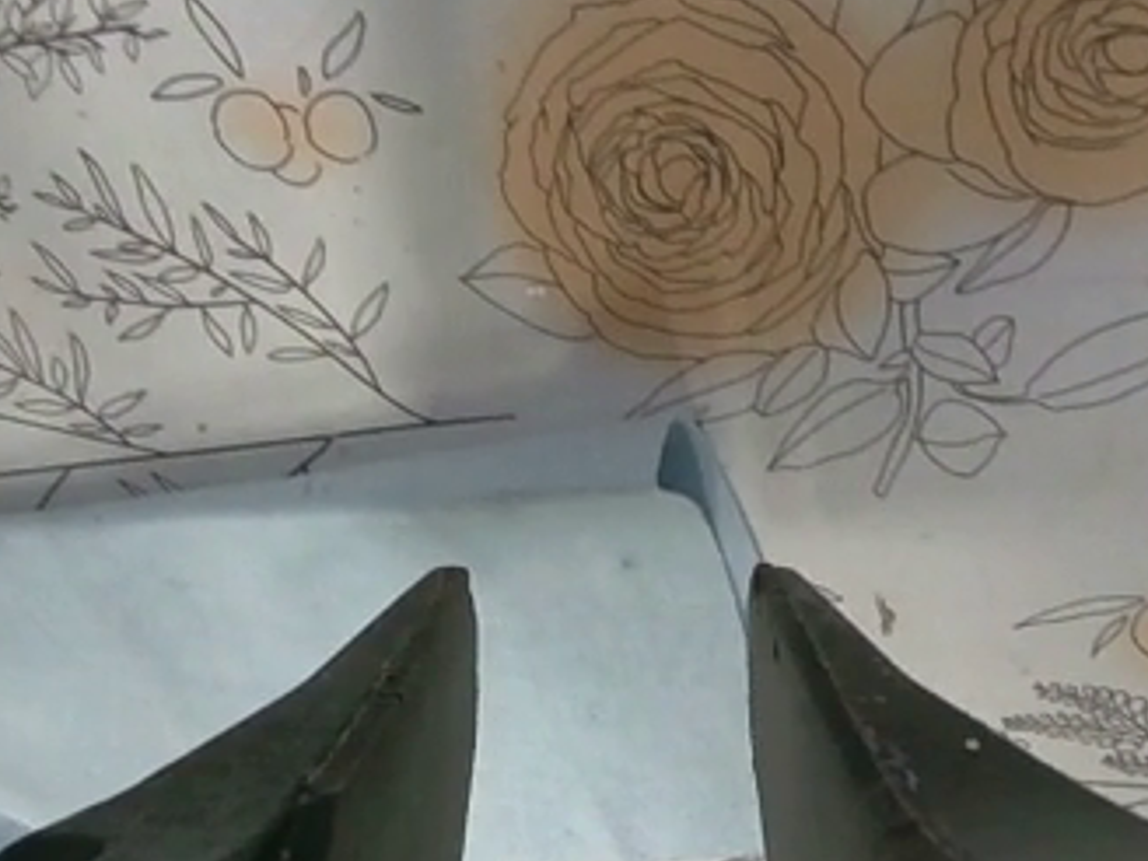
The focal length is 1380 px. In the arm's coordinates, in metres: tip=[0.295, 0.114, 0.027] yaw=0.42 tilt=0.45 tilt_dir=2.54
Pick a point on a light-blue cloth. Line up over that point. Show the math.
Light-blue cloth: pixel (64, 649)
Spot straight below the gripper: (644, 513)
Error right in the picture: about -0.088 m
Error up in the picture: about -0.035 m
Picture right, in the arm's axes = (cos(yaw), sin(yaw)) = (cos(0.42), sin(0.42)) = (0.913, 0.408)
Picture up, in the arm's axes = (-sin(yaw), cos(yaw)) = (-0.408, 0.913)
Move = error right * picture right + error up * picture up = -0.088 * (0.913, 0.408) + (-0.035) * (-0.408, 0.913) = (-0.066, -0.068) m
Goal = tip + move = (0.295, 0.114) + (-0.066, -0.068) = (0.229, 0.046) m
Length of the move = sqrt((-0.066)^2 + (-0.068)^2) = 0.095 m
Lined up already (within 0.02 m)? 0.095 >= 0.02, so no
